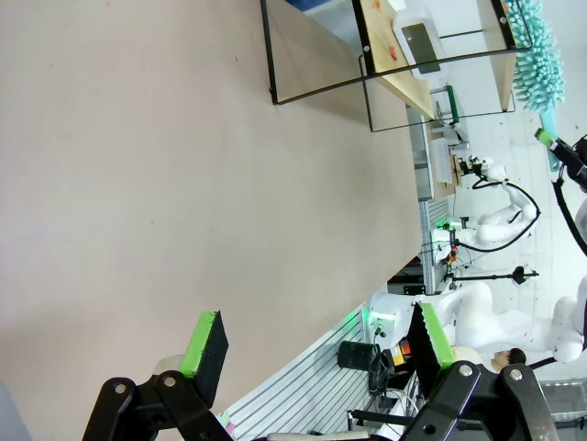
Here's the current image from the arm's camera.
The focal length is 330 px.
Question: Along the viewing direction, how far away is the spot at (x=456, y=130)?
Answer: 255.2 cm

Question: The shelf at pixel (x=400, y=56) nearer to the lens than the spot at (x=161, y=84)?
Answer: no

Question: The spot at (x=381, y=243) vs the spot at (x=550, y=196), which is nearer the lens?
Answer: the spot at (x=381, y=243)

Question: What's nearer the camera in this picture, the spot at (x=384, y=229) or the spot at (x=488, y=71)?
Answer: the spot at (x=384, y=229)

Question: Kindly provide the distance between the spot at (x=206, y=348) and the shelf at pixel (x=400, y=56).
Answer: 52.8 cm

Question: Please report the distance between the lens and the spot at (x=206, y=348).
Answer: 11.5 cm

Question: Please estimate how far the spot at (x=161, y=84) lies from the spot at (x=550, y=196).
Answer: 349.9 cm

